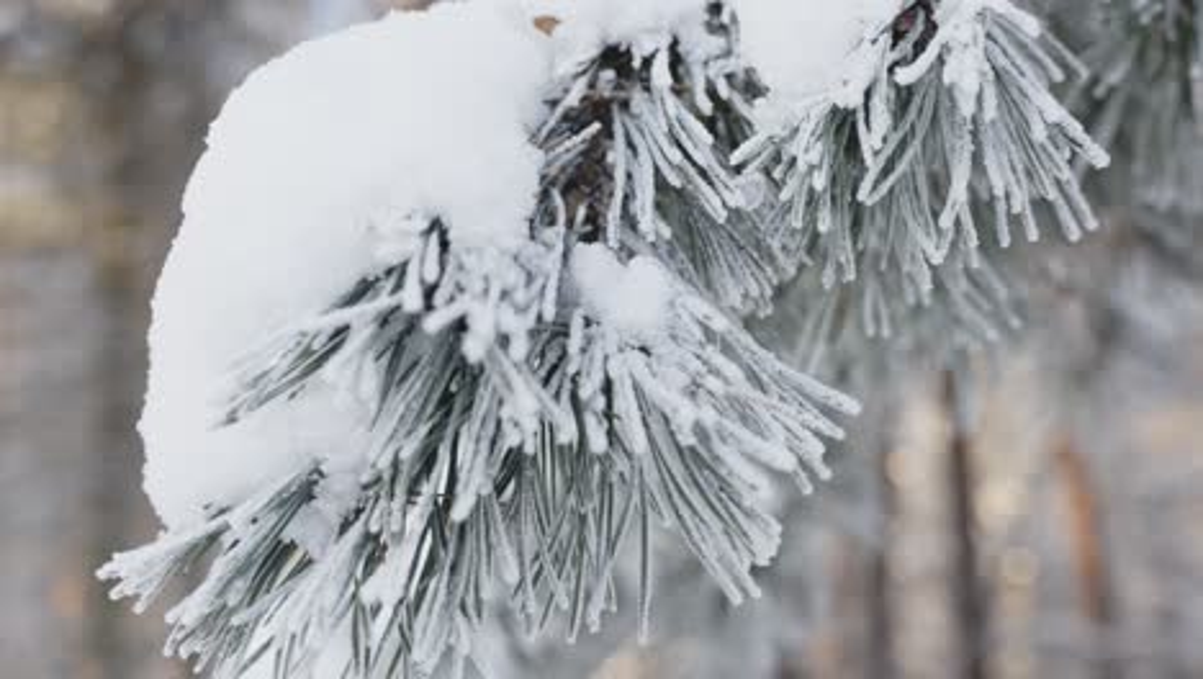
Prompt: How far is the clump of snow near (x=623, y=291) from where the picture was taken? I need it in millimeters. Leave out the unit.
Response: 353

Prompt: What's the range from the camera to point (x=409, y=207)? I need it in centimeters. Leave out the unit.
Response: 34.8

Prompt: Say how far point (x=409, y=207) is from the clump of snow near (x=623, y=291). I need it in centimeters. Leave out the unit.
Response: 4.8

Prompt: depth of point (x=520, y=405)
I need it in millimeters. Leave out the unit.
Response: 327

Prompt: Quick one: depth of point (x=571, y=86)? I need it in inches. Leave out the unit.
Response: 15.2

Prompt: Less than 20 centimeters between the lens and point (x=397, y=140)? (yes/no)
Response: no

